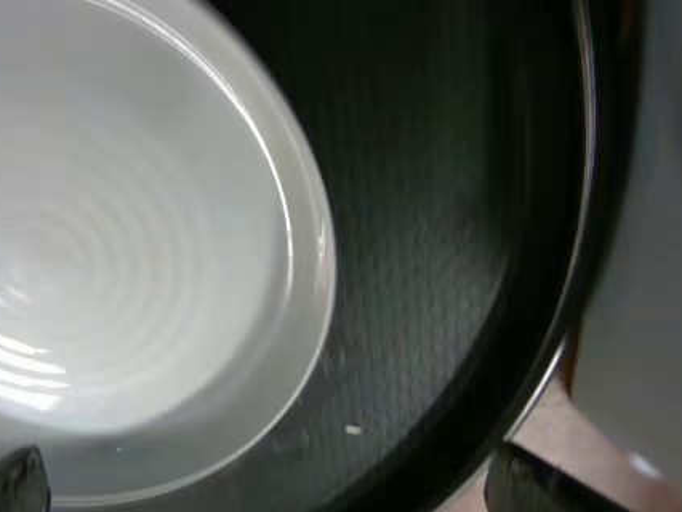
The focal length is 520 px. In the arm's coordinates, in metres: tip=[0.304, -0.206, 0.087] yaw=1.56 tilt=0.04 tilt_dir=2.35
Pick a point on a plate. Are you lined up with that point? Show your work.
Plate: at (32, 240)
Spot straight below the gripper: (262, 278)
Error right in the picture ≈ -0.076 m
Error up in the picture ≈ 0.013 m
Picture right, in the arm's axes = (cos(yaw), sin(yaw)) = (cos(1.56), sin(1.56)) = (0.011, 1.000)
Picture up, in the arm's axes = (-sin(yaw), cos(yaw)) = (-1.000, 0.011)
Move = error right × picture right + error up × picture up = -0.076 × (0.011, 1.000) + 0.013 × (-1.000, 0.011) = (-0.014, -0.076) m
Goal = tip + move = (0.304, -0.206) + (-0.014, -0.076) = (0.290, -0.282) m
Distance to move = √((-0.014)² + (-0.076)²) = 0.077 m
Lined up (within 0.02 m)? 0.077 ≥ 0.02, so no
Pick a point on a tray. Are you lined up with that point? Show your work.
Tray: at (447, 274)
Spot straight below the gripper: (262, 278)
Error right in the picture ≈ 0.064 m
Error up in the picture ≈ 0.001 m
Picture right, in the arm's axes = (cos(yaw), sin(yaw)) = (cos(1.56), sin(1.56)) = (0.011, 1.000)
Picture up, in the arm's axes = (-sin(yaw), cos(yaw)) = (-1.000, 0.011)
Move = error right × picture right + error up × picture up = 0.064 × (0.011, 1.000) + 0.001 × (-1.000, 0.011) = (0.000, 0.064) m
Goal = tip + move = (0.304, -0.206) + (0.000, 0.064) = (0.304, -0.142) m
Distance to move = √(0.000² + 0.064²) = 0.064 m
Lined up (within 0.02 m)? 0.064 ≥ 0.02, so no
